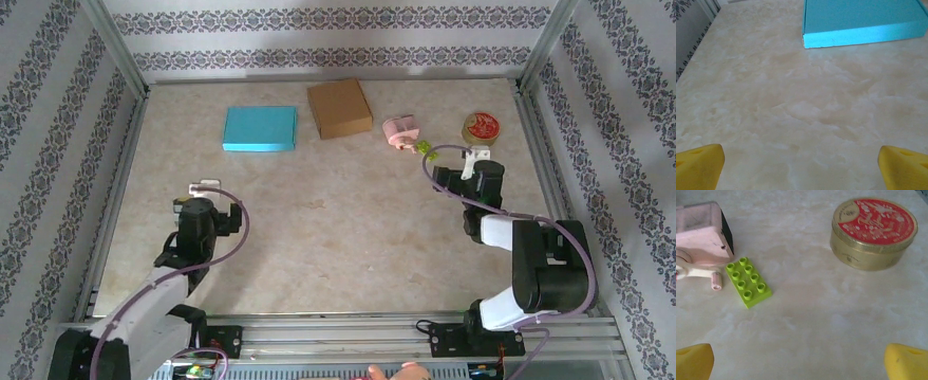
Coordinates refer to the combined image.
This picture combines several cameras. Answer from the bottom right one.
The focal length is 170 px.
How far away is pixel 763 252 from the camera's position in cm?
23.6

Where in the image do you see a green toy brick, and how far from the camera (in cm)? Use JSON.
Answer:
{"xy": [748, 282], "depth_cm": 19.5}

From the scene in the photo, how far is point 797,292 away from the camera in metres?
0.199

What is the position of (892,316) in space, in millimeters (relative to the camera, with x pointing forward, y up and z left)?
(180, -32, -93)

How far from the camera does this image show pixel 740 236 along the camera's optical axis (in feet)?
0.839

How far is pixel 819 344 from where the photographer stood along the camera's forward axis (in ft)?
0.539

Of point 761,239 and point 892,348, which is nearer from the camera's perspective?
point 892,348

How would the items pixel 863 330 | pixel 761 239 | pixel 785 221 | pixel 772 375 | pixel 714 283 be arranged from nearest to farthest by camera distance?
1. pixel 772 375
2. pixel 863 330
3. pixel 714 283
4. pixel 761 239
5. pixel 785 221

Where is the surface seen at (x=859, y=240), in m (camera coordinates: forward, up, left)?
(0.192, 0.049, -0.063)

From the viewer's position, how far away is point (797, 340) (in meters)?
0.167

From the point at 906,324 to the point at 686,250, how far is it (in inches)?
9.56

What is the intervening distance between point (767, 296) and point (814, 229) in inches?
5.23

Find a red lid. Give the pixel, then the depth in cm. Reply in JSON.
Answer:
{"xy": [872, 233], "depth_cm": 19.6}

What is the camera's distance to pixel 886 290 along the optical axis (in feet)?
0.650

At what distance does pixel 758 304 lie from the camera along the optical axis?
19.0 cm

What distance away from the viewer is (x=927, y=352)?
7.9 cm

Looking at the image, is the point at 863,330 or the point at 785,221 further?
the point at 785,221

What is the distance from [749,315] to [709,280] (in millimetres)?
74

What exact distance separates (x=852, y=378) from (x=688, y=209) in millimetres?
248

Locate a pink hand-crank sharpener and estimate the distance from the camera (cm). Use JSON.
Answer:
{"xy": [694, 236], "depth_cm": 17.8}
